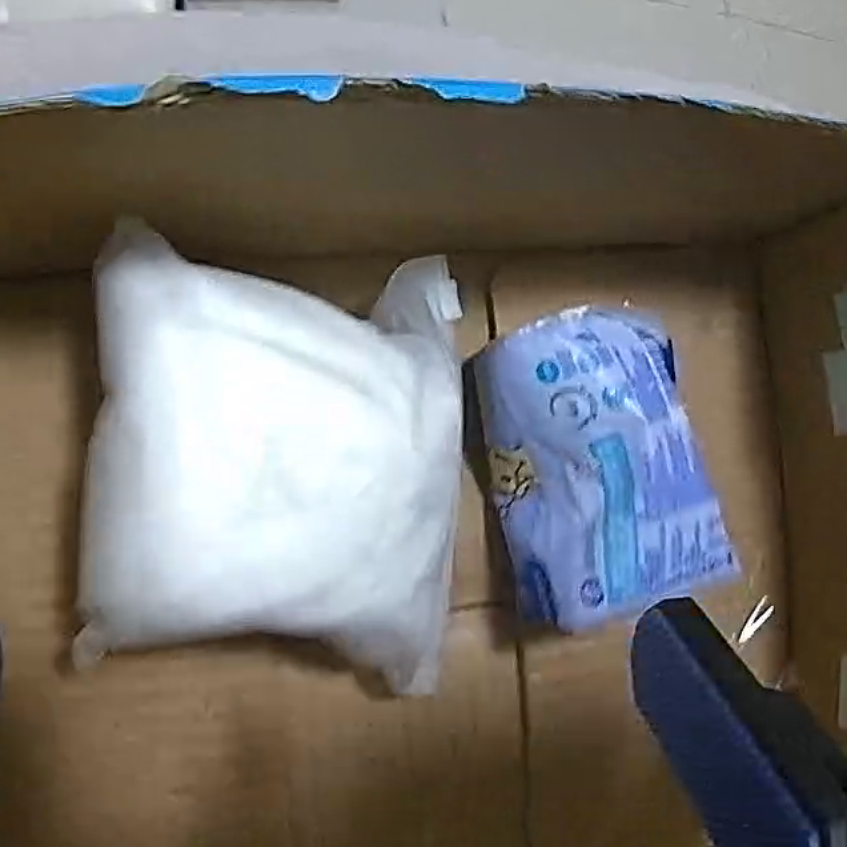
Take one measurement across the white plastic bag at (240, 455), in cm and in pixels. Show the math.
True span ≈ 9.4 cm
Edge pixels: (90, 442), (460, 474)
Span in the image = sqrt((460 - 90)^2 + (474 - 442)^2) = 371 px
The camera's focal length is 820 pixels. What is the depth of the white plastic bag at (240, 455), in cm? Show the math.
Depth = focal length * true span / span in the image = 820 * 9.4 / 371 = 20.8 cm
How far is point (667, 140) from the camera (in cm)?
18.5
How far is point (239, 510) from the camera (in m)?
0.191
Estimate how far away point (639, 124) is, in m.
0.175
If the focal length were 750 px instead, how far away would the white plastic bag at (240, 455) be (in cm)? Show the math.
Depth = focal length * true span / span in the image = 750 * 9.4 / 371 = 19.0 cm
